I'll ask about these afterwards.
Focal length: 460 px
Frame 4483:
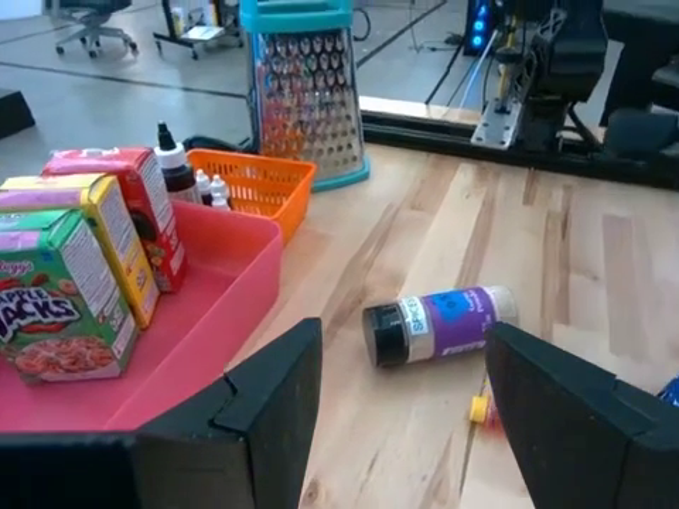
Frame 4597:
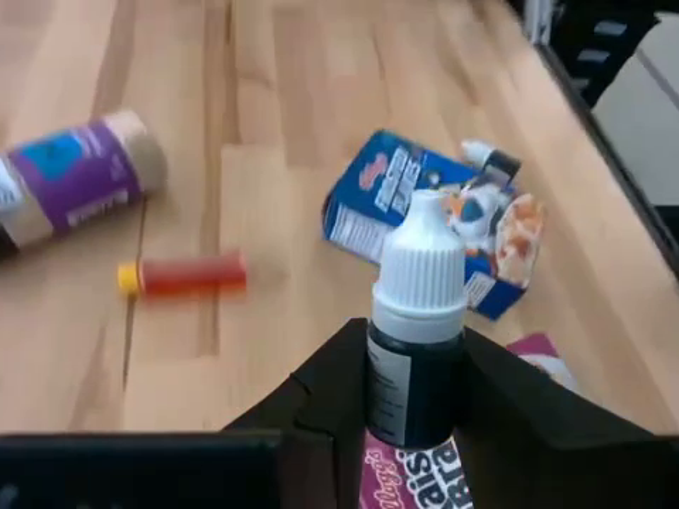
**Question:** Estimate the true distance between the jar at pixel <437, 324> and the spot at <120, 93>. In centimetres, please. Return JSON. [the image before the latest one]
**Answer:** {"result_cm": 357.0}

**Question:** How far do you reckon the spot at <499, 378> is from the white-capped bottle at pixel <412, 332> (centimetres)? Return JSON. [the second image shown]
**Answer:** {"result_cm": 1.6}

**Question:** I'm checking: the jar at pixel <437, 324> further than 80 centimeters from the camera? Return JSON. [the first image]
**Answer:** {"result": false}

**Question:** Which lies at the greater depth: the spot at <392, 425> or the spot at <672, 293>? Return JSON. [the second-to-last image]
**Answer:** {"result": "spot at <672, 293>"}

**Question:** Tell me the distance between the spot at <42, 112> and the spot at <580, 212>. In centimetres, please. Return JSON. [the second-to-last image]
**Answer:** {"result_cm": 346.7}

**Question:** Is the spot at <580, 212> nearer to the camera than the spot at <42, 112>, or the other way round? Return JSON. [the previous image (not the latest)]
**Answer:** {"result": "spot at <580, 212>"}

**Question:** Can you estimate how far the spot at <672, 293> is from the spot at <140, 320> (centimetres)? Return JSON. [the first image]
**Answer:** {"result_cm": 46.0}

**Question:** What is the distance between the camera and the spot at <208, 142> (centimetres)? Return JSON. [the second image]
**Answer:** {"result_cm": 32.7}

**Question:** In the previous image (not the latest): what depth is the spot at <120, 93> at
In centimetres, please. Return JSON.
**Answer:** {"result_cm": 328.8}

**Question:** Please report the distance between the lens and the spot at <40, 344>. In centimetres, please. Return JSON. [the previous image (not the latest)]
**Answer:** {"result_cm": 31.7}

